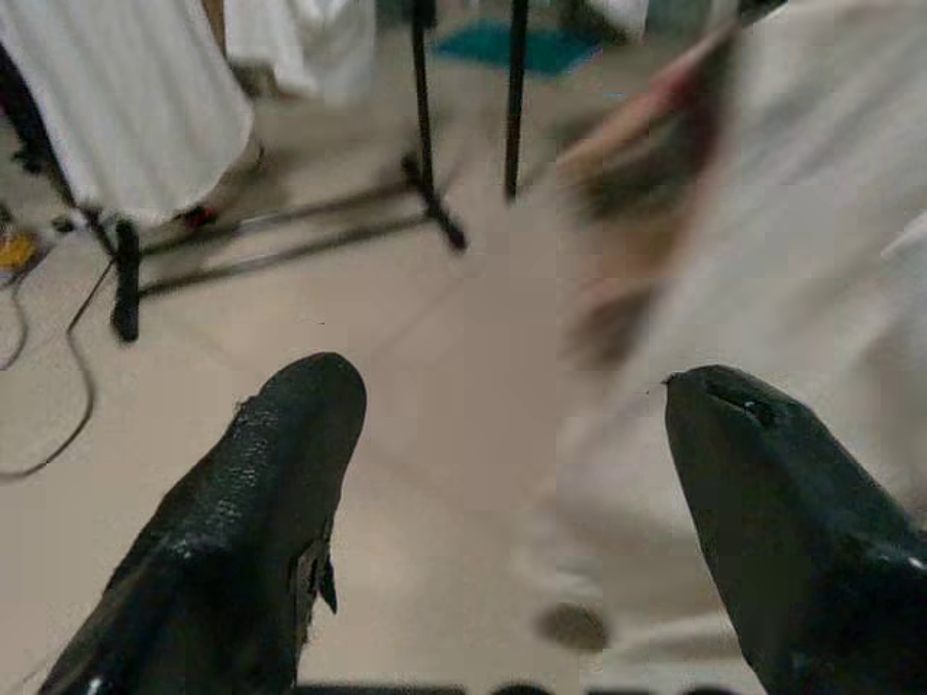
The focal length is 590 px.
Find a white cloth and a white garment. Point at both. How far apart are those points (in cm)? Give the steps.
White cloth: pixel (316, 44), depth ≈ 94.0 cm
White garment: pixel (147, 112), depth ≈ 95.2 cm
Offset in the image plane ≈ 29.8 cm
Depth offset = 95.2 - 94.0 = 1.2 cm
Distance = sqrt(offset in the image plane^2 + depth offset^2) = sqrt(29.8^2 + 1.2^2) = 29.8 cm
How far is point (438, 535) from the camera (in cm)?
85.2
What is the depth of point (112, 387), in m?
1.027
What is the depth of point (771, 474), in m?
0.070
